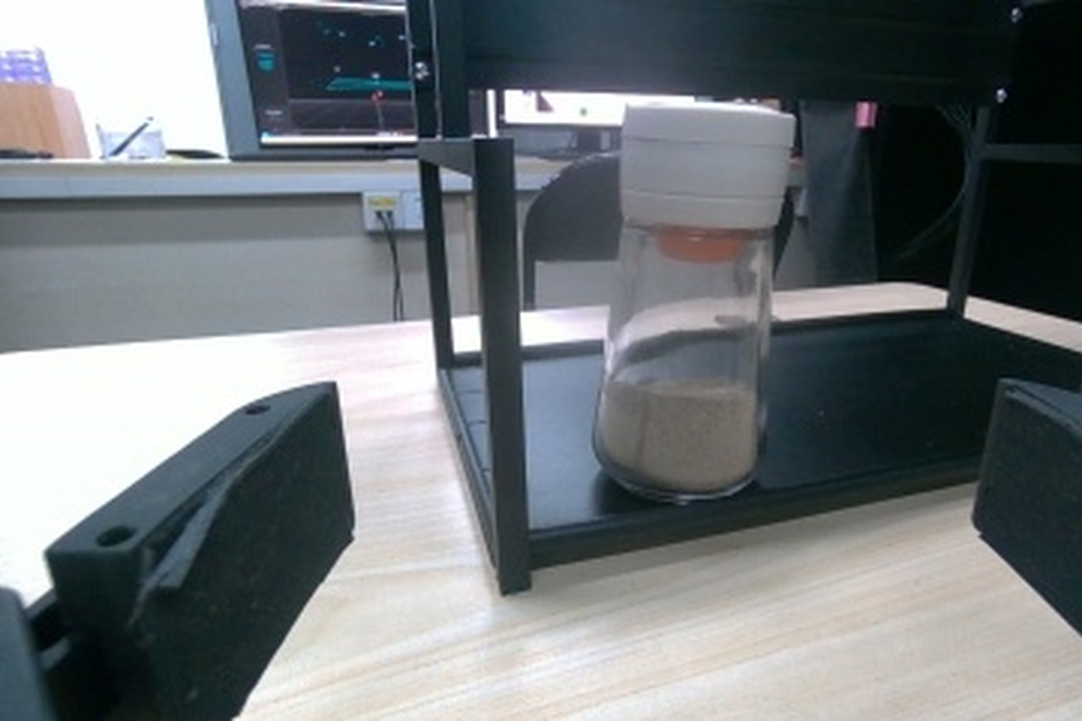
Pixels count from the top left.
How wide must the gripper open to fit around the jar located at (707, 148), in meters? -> 0.065m
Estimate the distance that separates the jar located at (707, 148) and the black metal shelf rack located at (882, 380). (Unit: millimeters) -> 268mm
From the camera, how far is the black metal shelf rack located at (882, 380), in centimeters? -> 44.5cm
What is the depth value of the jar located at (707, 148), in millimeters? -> 244mm
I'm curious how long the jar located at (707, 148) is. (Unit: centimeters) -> 16.5cm
